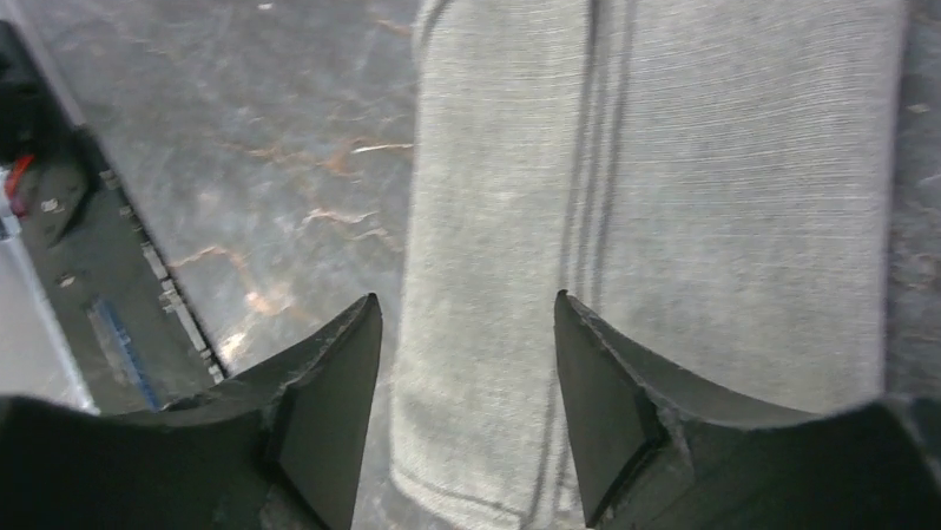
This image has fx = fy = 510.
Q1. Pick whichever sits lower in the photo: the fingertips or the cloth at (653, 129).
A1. The fingertips.

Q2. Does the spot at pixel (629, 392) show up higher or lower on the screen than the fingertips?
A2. Lower.

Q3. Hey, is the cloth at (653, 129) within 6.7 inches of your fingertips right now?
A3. Yep.

